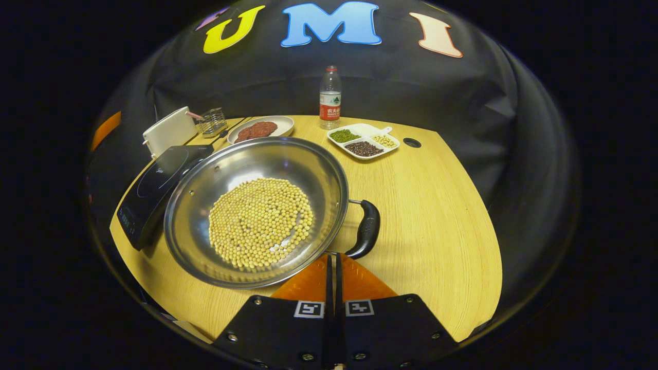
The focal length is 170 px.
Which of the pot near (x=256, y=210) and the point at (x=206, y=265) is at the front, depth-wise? the point at (x=206, y=265)
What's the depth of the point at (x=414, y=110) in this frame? 447 mm
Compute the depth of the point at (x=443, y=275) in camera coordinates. 160 mm
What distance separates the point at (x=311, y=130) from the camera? 467 mm
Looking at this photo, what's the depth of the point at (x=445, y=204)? 252 mm
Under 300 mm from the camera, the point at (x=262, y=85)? no
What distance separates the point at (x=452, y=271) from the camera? 160 mm
